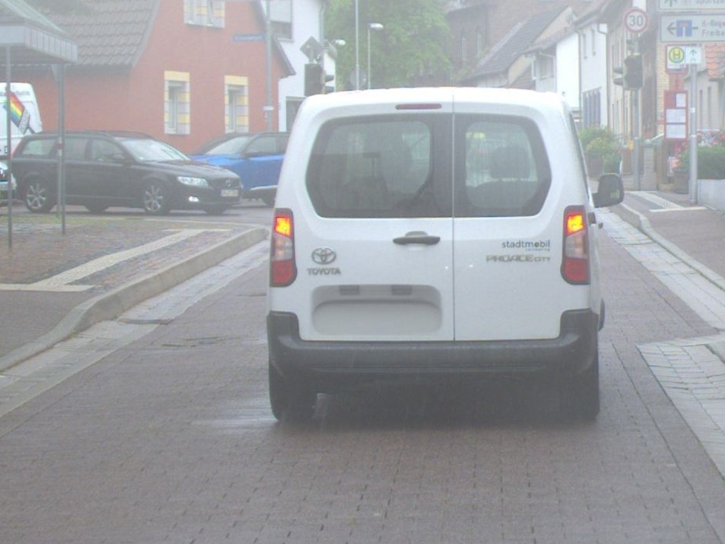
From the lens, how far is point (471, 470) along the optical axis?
40.6 ft

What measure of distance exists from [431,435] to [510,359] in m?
0.64

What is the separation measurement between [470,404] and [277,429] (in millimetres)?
1013

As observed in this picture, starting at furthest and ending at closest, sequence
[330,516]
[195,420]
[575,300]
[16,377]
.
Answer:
1. [16,377]
2. [195,420]
3. [575,300]
4. [330,516]

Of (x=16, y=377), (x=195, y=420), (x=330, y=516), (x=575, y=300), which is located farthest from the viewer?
(x=16, y=377)

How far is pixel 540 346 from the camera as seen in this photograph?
13.5 metres

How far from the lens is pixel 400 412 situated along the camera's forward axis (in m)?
13.7

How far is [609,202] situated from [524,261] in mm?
696

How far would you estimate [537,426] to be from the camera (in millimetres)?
13956

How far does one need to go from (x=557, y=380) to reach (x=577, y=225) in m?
0.81

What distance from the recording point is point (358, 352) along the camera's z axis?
44.4ft

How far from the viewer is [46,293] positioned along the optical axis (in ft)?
75.5

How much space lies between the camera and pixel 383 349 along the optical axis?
44.5ft

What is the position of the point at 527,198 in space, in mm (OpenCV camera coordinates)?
(841, -371, 13492)

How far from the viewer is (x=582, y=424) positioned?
1361 centimetres

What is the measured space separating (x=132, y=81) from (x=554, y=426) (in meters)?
45.3

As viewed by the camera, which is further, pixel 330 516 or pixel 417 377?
pixel 417 377

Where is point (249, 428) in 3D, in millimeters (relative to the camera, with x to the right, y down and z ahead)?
(-600, 824, 14177)

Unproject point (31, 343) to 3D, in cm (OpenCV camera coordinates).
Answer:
(-239, 51, 1935)

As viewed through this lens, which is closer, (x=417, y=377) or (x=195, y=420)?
(x=417, y=377)

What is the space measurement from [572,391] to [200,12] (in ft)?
155

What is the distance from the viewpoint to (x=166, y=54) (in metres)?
59.0

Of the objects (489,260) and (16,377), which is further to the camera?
(16,377)
